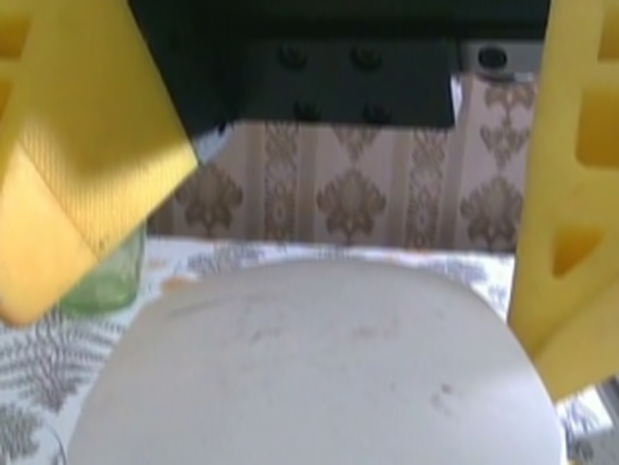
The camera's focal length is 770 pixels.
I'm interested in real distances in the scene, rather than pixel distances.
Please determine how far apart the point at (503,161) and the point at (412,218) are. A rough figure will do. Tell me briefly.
Around 10 cm.
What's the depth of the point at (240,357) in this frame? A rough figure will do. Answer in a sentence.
Its depth is about 7 cm.
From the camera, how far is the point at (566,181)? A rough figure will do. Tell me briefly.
8 cm.
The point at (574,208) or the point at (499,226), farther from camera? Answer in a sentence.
The point at (499,226) lies farther out.
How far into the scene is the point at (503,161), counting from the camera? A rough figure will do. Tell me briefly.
Depth: 73 cm.
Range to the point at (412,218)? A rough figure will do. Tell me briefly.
Roughly 76 cm.
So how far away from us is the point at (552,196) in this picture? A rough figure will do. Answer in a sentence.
It's about 8 cm away.
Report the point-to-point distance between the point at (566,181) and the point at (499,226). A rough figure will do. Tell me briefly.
69 cm or so.
